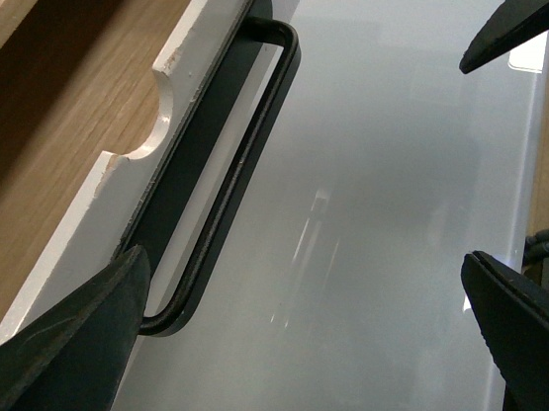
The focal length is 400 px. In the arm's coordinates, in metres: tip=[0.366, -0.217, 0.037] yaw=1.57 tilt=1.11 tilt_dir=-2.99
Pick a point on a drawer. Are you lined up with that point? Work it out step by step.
Drawer: at (64, 126)
Where the gripper would land if it went straight down: (363, 367)
Offset right in the image ≈ -0.165 m
Offset up in the image ≈ 0.129 m
Image right, in the arm's axes = (cos(yaw), sin(yaw)) = (cos(1.57), sin(1.57)) = (0.001, 1.000)
Image up, in the arm's axes = (-sin(yaw), cos(yaw)) = (-1.000, 0.001)
Move = offset right × image right + offset up × image up = -0.165 × (0.001, 1.000) + 0.129 × (-1.000, 0.001) = (-0.129, -0.165) m
Goal = tip + move = (0.366, -0.217) + (-0.129, -0.165) = (0.237, -0.382) m
Distance to move = √((-0.129)² + (-0.165)²) = 0.209 m
Lined up (within 0.02 m)? 0.209 ≥ 0.02, so no
